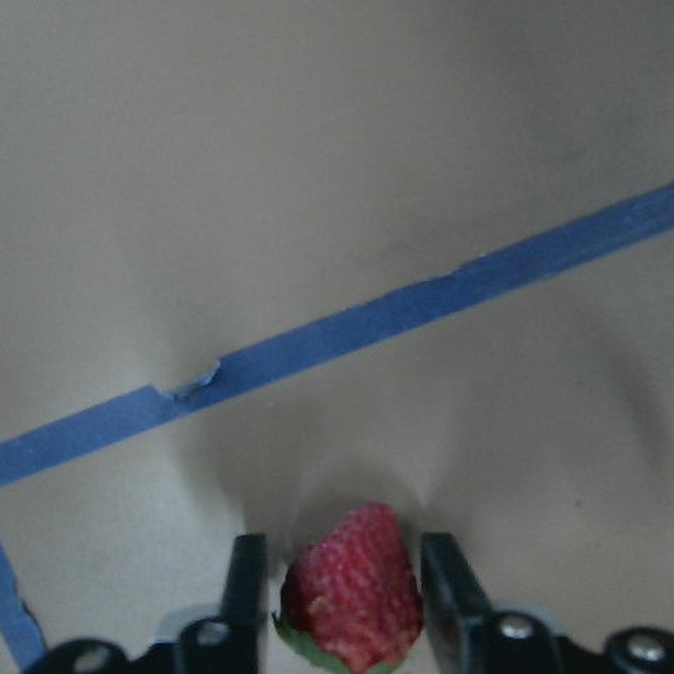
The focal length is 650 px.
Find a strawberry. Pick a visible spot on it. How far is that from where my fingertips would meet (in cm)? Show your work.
Where the fingertips would meet: pixel (343, 573), depth: about 16.0 cm
Strawberry: pixel (350, 596), depth: about 13.7 cm
Ahead = object depth - fingertip depth = 13.7 - 16.0 = -2.3 cm
Right of the fingertips: about 0.0 cm
Down from the fingertips: about -0.4 cm
Total distance = sqrt(ahead^2 + right^2 + down^2) = sqrt((-2.3)^2 + 0.0^2 + (-0.4)^2) = 2.3 cm
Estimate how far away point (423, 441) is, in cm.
15.5
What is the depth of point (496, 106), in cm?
14.4
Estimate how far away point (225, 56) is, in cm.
14.2
